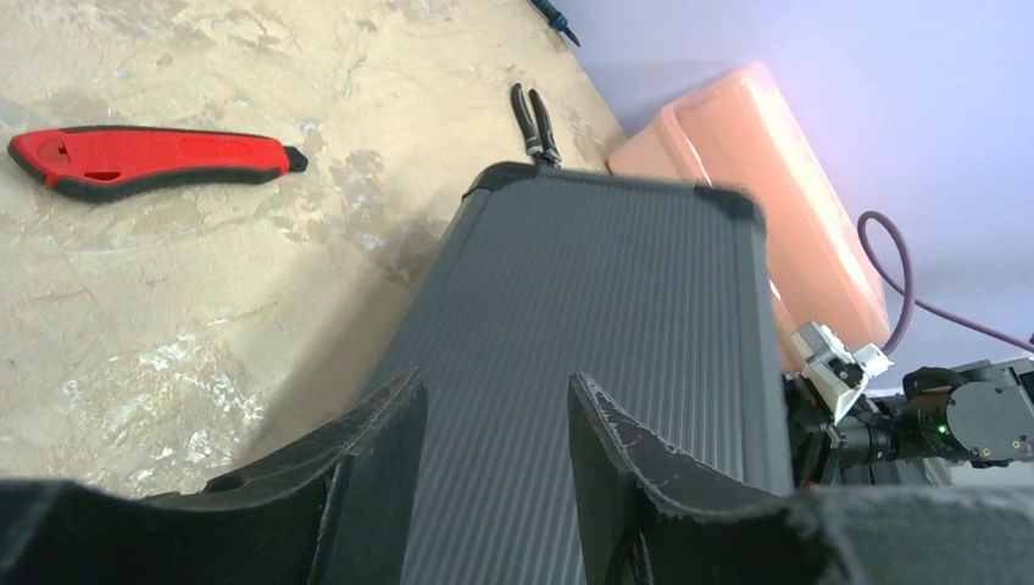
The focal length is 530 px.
### Give the depth of the red utility knife relative to the camera. Tell me briefly.
Looks like 275 millimetres.

### How far should the jaws open to grab the red utility knife? Tell me briefly.
Maybe 35 millimetres.

